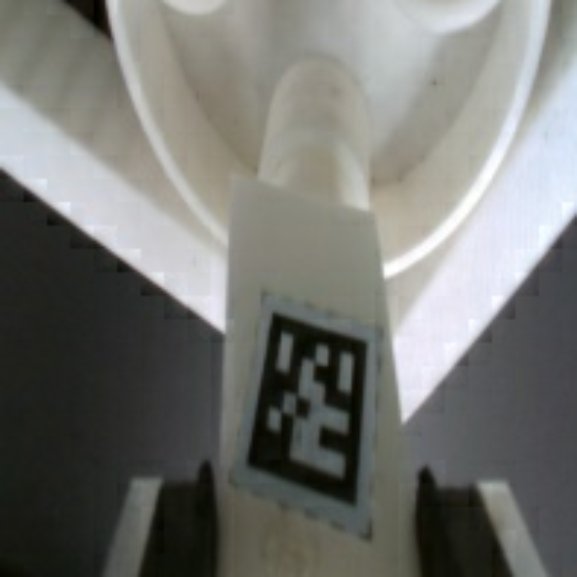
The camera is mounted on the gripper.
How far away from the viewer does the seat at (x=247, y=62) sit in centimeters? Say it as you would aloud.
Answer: fourteen centimetres
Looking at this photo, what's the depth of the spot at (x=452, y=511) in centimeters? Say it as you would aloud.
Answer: seven centimetres
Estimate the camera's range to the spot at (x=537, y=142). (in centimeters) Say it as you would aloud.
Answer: eleven centimetres
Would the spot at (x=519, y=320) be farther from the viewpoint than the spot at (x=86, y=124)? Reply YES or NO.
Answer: YES
